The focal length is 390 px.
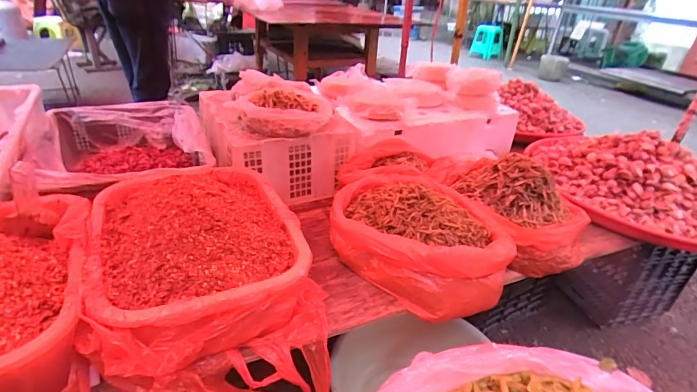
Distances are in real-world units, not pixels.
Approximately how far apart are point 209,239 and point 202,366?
0.591ft

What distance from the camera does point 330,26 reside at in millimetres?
2068

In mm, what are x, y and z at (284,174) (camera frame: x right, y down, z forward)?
(-155, -53, 950)

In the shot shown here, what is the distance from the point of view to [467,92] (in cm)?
120.1

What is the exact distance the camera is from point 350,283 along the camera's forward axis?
74.2 cm

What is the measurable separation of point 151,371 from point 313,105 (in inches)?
28.11

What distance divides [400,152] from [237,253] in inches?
22.84

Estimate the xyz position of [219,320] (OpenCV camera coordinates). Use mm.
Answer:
(-175, 169, 530)

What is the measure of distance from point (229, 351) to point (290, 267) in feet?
0.507

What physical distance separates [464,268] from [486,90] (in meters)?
0.769

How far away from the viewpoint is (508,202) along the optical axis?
855 mm

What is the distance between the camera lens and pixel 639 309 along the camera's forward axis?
1.274m

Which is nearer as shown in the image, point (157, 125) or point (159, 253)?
point (159, 253)

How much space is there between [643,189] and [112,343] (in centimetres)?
118.8

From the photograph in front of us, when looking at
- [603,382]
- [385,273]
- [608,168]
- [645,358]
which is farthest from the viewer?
[645,358]

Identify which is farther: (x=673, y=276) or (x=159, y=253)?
(x=673, y=276)

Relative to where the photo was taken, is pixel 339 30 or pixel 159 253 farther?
pixel 339 30

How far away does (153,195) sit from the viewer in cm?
65.4

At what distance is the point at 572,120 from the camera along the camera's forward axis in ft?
4.923

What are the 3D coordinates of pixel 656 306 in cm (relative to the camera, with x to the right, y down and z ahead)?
(102.3, 36.6, 129.2)

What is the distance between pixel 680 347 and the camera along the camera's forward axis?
4.146ft

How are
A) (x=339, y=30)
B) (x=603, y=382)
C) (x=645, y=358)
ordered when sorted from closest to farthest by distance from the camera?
(x=603, y=382), (x=645, y=358), (x=339, y=30)

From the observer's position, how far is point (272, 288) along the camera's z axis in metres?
0.544
